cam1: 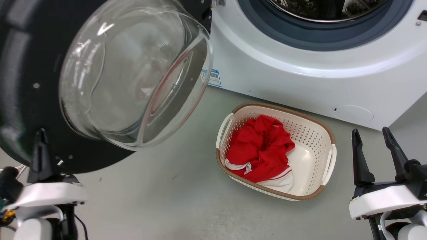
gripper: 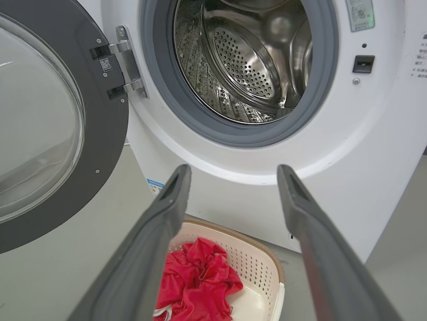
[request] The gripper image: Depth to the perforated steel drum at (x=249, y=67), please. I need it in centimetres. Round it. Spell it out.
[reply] Seventy-two centimetres
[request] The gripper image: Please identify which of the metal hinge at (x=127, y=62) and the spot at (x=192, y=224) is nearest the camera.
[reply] The metal hinge at (x=127, y=62)
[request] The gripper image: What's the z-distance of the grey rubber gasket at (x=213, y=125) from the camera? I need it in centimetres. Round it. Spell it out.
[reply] Forty-eight centimetres
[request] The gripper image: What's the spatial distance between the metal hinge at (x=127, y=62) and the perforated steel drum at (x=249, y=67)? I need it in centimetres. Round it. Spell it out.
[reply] Forty-one centimetres
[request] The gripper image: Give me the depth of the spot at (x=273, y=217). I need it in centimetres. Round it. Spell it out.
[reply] Fifty-one centimetres
